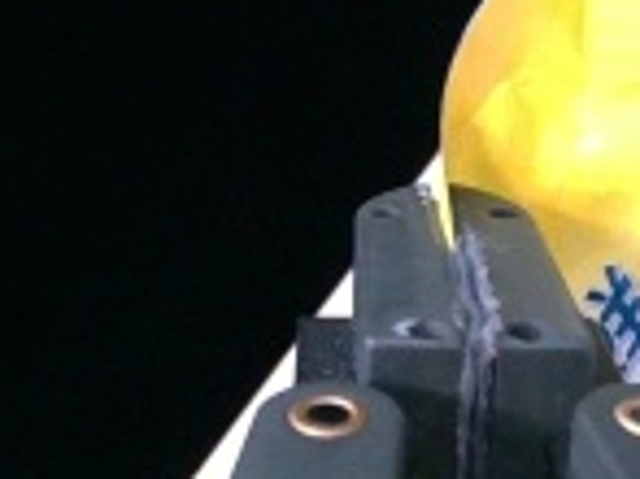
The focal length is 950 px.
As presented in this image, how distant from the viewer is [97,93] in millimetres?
1001

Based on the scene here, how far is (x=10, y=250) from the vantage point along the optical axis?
0.99m

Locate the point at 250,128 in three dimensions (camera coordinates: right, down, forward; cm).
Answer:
(-8.1, -13.1, 110.5)

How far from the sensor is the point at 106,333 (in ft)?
3.49

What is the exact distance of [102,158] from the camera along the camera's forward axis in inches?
40.12

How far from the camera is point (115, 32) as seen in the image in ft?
3.27

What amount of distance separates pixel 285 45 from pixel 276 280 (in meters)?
0.29

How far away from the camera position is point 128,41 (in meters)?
1.00

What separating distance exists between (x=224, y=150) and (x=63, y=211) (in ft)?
0.64

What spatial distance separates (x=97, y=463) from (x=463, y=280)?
1.06 meters

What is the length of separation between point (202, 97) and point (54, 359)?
12.95 inches

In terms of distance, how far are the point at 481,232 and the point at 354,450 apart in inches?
1.88

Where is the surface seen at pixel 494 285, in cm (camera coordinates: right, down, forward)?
(1.7, 0.4, 9.2)

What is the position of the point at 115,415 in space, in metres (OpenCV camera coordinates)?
(-0.232, 0.199, 1.091)

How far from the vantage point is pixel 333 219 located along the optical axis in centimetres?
119.6

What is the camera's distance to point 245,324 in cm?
116.0

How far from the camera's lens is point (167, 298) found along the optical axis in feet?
3.60
